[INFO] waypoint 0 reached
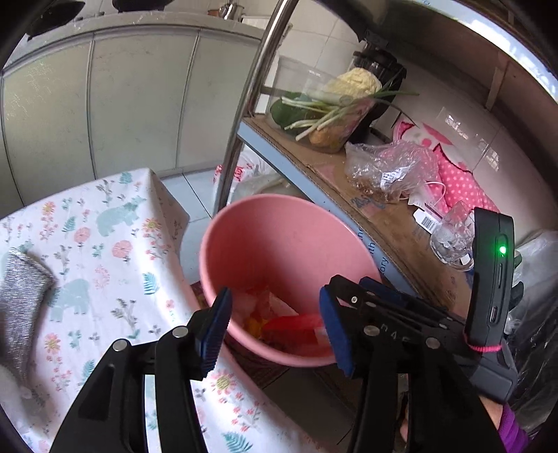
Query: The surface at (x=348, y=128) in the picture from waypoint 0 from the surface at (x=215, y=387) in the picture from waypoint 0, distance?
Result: Close to 45.7 centimeters.
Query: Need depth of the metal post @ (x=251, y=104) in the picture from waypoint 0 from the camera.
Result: Approximately 42.0 centimeters.
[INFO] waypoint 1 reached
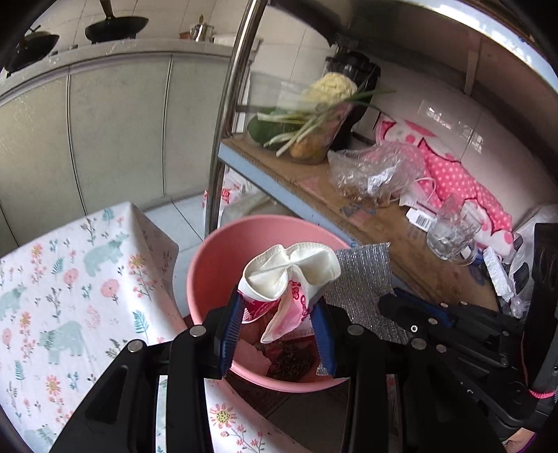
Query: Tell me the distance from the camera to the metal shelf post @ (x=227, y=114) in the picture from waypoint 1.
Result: Roughly 41.2 centimeters.
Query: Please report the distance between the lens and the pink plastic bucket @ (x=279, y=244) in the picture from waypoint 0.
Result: It's 35.2 centimeters away.
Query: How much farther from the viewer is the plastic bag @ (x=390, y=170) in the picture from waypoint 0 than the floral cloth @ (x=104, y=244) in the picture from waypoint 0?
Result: It's 11.8 centimeters deeper.
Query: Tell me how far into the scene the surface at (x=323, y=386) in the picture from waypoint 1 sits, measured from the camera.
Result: About 14.0 centimeters.
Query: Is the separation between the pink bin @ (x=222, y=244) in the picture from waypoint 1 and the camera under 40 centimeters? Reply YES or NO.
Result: YES
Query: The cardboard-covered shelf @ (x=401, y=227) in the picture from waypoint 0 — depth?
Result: Roughly 31.1 centimeters from the viewpoint.
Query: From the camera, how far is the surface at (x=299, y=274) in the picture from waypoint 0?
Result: 38.1 centimeters or so.
